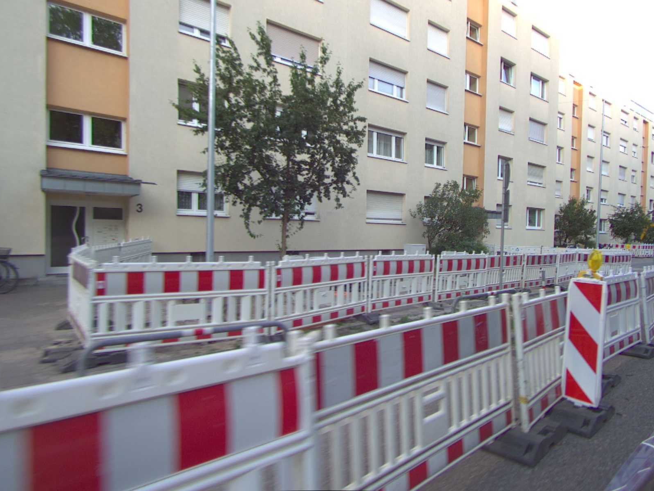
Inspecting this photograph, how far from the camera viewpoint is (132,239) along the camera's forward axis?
35.3ft

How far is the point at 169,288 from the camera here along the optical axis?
4.87 metres

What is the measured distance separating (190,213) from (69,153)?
11.8ft

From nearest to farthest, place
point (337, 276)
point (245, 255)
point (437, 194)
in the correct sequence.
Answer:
point (337, 276), point (245, 255), point (437, 194)

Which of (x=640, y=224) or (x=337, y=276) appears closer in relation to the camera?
(x=337, y=276)

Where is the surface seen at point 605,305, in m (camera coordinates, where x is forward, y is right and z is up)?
(4.98, 3.43, -0.71)

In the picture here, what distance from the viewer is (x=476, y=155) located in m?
22.7

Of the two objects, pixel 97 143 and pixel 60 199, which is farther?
pixel 97 143

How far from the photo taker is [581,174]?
36130 millimetres

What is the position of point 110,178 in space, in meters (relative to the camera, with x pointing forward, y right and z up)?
(10.58, -5.63, 1.68)

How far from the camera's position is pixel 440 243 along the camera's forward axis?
17.1 meters

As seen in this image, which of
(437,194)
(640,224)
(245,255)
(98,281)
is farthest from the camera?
(640,224)

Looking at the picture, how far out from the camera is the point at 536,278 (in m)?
11.7

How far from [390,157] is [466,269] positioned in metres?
9.81

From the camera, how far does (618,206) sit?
4113 cm

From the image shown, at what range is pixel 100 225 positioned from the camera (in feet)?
40.0

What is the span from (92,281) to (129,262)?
674 cm

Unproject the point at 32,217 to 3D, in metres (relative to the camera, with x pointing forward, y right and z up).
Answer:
(10.60, -7.66, 0.69)

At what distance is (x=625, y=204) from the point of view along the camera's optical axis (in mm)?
42245

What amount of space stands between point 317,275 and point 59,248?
9249 millimetres

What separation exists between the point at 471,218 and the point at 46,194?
15064mm

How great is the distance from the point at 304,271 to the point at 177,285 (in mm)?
1808
